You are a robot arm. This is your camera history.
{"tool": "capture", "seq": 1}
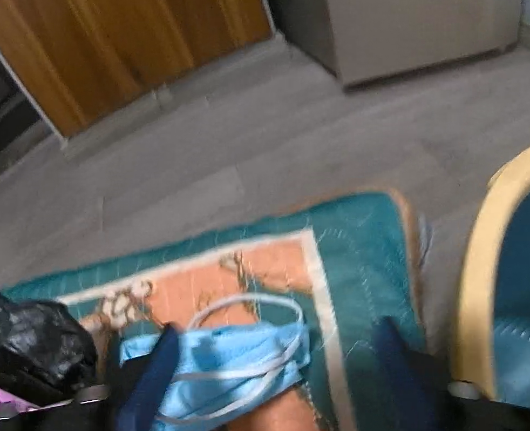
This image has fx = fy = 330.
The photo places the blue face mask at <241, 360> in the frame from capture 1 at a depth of 12.8 cm.
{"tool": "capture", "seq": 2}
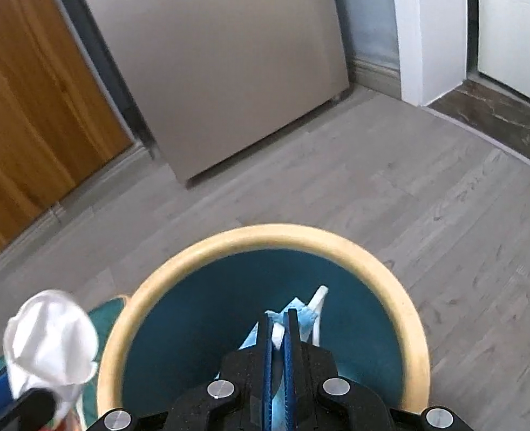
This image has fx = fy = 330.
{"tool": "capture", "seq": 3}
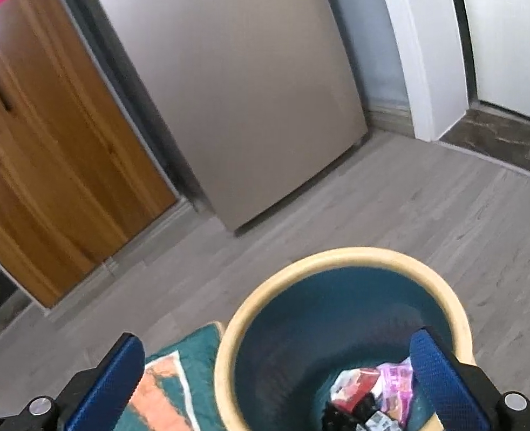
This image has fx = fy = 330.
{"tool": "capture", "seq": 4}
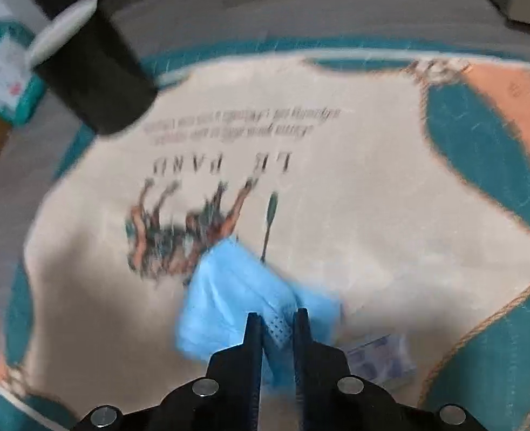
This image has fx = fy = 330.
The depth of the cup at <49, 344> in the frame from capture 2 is 11.8 cm.
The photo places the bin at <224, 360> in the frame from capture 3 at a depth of 32.6 cm.
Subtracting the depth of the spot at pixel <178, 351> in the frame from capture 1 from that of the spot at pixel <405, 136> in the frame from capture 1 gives 43.6 cm.
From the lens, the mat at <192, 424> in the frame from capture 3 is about 30.3 cm away.
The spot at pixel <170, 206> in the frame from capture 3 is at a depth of 104.3 cm.
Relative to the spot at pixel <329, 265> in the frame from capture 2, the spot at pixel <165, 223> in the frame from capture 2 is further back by 49.1 cm.
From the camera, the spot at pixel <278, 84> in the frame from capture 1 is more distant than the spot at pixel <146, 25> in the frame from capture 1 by 12.6 cm.
